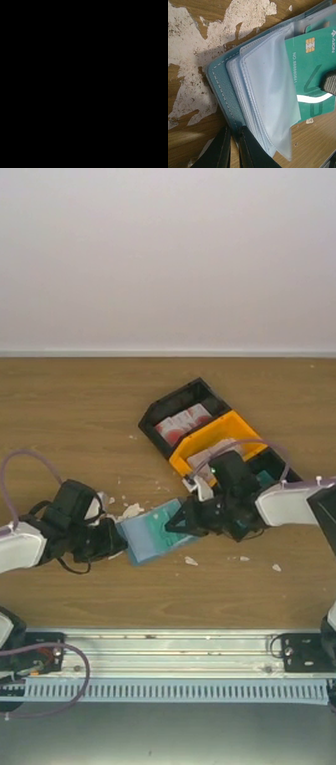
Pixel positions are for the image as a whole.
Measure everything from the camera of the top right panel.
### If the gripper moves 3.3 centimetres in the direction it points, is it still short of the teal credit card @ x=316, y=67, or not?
Yes

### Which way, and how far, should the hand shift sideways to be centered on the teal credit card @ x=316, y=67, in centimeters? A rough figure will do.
right by 7

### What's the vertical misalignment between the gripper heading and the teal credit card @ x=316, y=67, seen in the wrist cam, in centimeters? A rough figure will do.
up by 3

